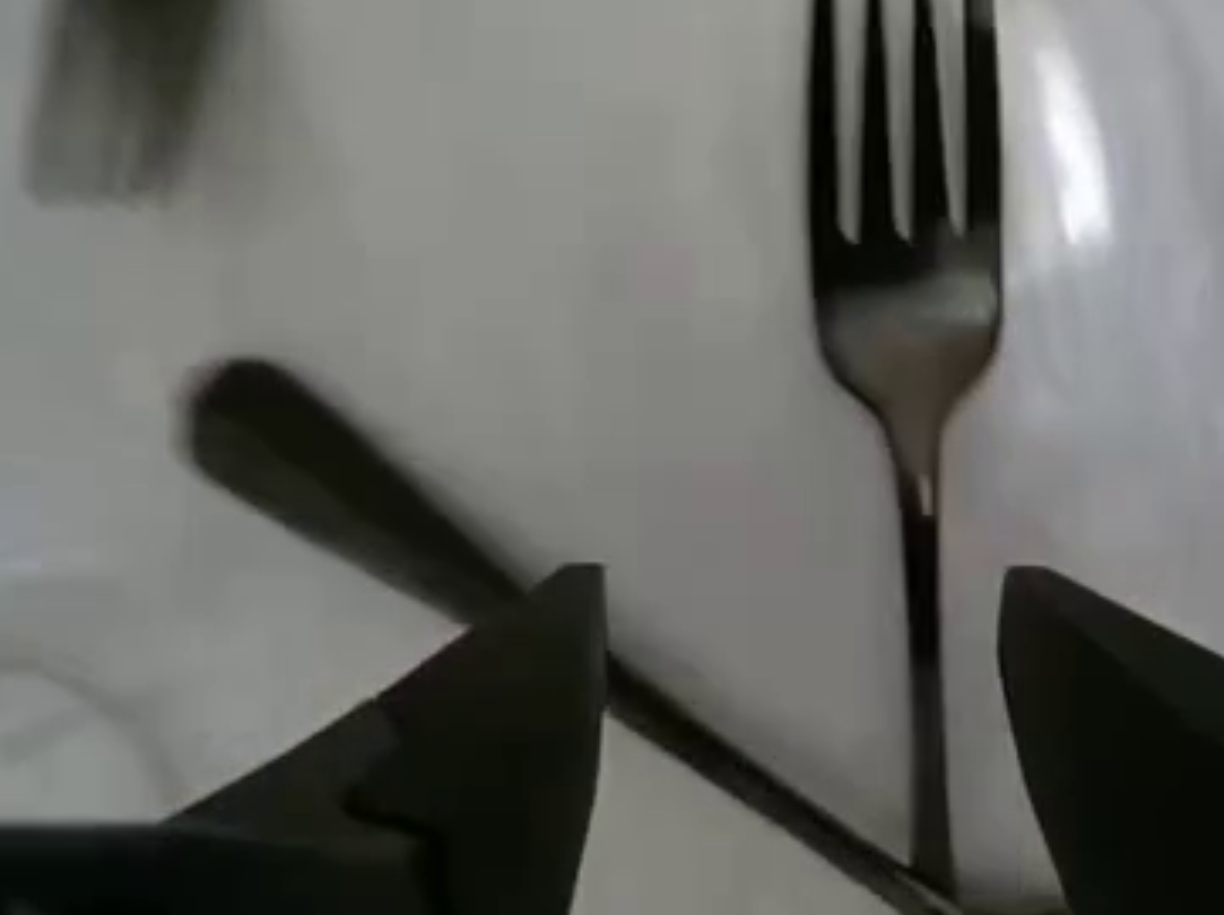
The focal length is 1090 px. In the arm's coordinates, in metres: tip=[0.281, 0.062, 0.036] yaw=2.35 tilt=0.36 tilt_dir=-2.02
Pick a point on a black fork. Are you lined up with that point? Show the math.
Black fork: pixel (913, 320)
Where the gripper would land: (826, 552)
Offset right in the image ≈ 0.013 m
Offset up in the image ≈ 0.033 m
Image right, in the arm's axes = (cos(yaw), sin(yaw)) = (cos(2.35), sin(2.35)) = (-0.703, 0.711)
Image up, in the arm's axes = (-sin(yaw), cos(yaw)) = (-0.711, -0.703)
Move = offset right · image right + offset up · image up = 0.013 · (-0.703, 0.711) + 0.033 · (-0.711, -0.703) = (-0.033, -0.014) m
New position = tip + move = (0.281, 0.062) + (-0.033, -0.014) = (0.248, 0.048) m
Distance to move = √((-0.033)² + (-0.014)²) = 0.036 m
Lined up (within 0.02 m)? 0.036 ≥ 0.02, so no
